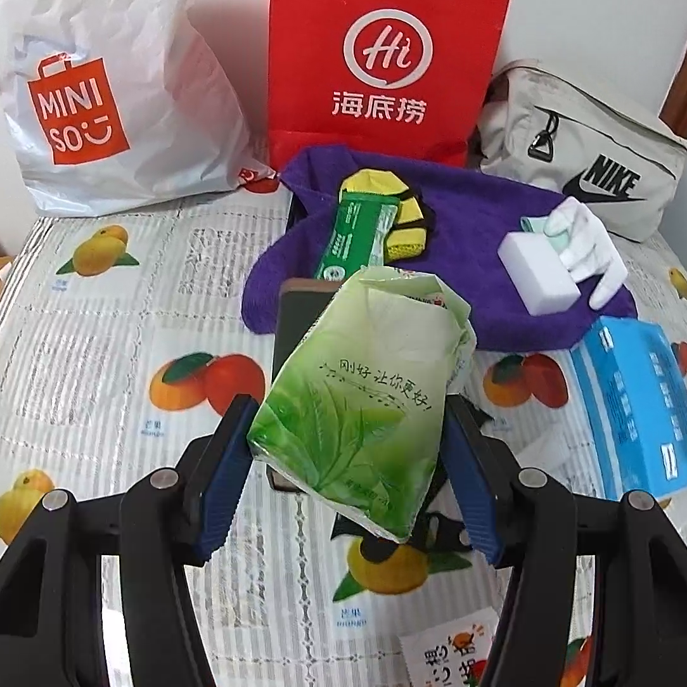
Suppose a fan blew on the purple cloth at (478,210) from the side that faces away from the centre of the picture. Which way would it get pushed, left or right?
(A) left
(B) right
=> A
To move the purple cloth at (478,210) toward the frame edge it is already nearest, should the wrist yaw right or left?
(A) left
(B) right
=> A
